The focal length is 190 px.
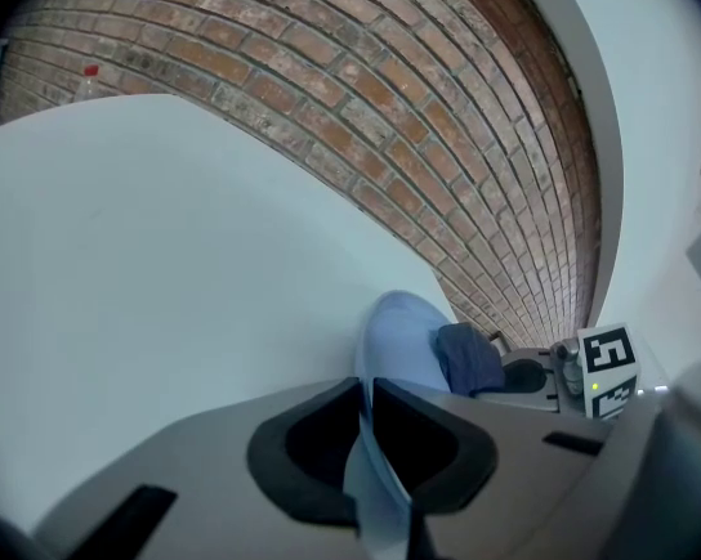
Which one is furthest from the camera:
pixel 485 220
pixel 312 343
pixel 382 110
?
pixel 485 220

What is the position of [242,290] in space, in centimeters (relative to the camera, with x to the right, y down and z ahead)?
(-8.3, 0.8, 14.2)

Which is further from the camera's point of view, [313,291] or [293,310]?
[313,291]

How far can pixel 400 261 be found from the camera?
42.2 centimetres

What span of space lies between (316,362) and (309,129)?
1.408ft

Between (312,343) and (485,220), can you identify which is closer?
(312,343)

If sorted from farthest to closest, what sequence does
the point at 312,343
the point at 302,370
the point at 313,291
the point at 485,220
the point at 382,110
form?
the point at 485,220
the point at 382,110
the point at 313,291
the point at 312,343
the point at 302,370

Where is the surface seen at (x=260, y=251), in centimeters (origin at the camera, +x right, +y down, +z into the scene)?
(-8.5, -2.7, 17.8)

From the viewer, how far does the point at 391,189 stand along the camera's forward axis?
43.8cm

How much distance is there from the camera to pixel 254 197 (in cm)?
22.2

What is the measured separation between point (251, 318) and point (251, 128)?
0.420 meters

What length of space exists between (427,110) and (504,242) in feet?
1.576

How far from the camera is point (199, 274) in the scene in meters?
0.122

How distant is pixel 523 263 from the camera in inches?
23.73

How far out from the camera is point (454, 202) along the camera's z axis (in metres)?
0.458

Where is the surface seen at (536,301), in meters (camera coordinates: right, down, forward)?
(0.988, 0.110, 0.782)

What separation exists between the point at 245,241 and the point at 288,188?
166 millimetres

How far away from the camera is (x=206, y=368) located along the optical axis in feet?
0.308

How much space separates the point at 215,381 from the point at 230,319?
1.66 inches

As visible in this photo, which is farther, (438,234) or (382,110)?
(438,234)

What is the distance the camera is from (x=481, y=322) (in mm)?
843

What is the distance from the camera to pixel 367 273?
0.976ft

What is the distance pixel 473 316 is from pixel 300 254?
877 millimetres
